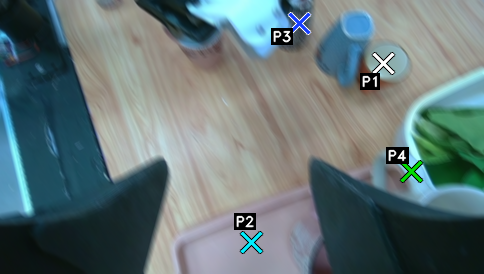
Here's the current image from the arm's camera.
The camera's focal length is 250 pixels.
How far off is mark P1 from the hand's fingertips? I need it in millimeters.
320 millimetres
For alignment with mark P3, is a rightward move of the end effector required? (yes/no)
Yes
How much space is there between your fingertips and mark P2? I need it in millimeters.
231 millimetres
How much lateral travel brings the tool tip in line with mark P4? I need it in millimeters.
Right 167 millimetres
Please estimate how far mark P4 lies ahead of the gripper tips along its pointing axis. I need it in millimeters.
39 millimetres
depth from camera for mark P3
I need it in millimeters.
363 millimetres
